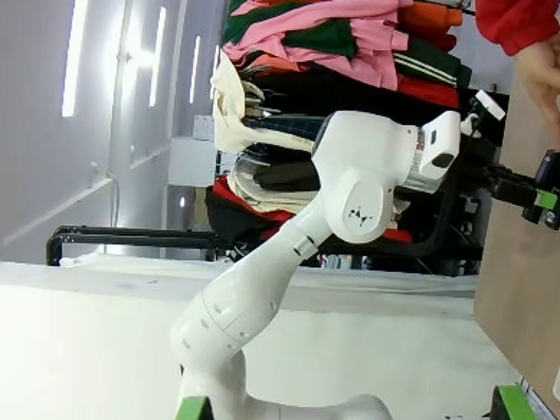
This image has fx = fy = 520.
Q: What distance separates the spot at pixel (376, 371) from the camera? No need to be exact. Write numbers in words.
A: two hundred centimetres
Q: What's the camera's distance to the spot at pixel (133, 386)? No need to be exact. Write numbers in words.
A: one hundred eighty-three centimetres
Q: What is the distance between the camera and the spot at pixel (529, 112)? No need to be exact. Write numbers in words.
A: eighty-three centimetres
Q: depth check: the spot at pixel (197, 177) beyond the spot at pixel (105, 171)? Reply YES or NO.
A: YES
Q: Which sits further from the lens, the spot at pixel (48, 190) or the spot at pixel (540, 20)?
A: the spot at pixel (48, 190)
